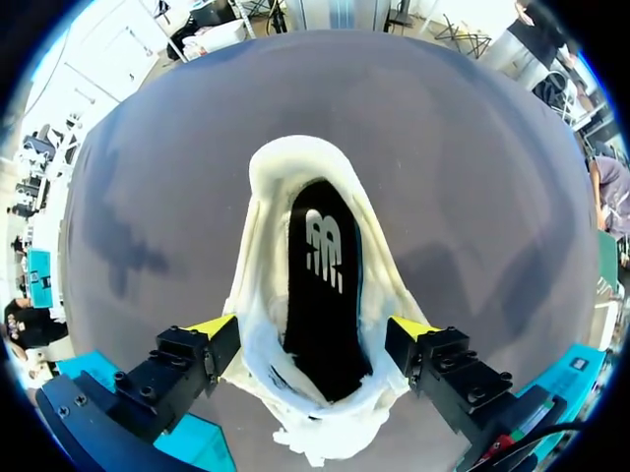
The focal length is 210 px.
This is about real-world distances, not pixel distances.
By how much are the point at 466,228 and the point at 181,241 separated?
12.57 inches

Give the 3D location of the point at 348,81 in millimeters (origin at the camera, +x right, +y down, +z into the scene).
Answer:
(46, -208, 210)

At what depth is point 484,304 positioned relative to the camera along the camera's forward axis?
170 millimetres

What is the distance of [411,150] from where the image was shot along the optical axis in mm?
194

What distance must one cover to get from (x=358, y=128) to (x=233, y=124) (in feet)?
0.497

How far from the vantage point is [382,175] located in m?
0.194

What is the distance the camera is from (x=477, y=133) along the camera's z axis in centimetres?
18.8

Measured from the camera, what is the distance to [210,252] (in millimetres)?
203

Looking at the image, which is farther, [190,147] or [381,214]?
[190,147]

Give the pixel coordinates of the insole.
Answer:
(325, 315)

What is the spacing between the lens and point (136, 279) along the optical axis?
21.1 cm

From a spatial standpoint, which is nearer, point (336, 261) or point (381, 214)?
point (336, 261)

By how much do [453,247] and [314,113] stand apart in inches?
8.33

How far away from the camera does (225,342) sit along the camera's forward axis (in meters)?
0.083

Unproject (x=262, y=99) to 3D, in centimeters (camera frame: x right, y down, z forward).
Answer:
(-6.6, -18.1, 21.7)

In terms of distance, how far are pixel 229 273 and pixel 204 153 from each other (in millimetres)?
151

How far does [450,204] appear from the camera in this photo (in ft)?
0.607

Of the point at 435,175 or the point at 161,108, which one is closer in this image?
the point at 435,175
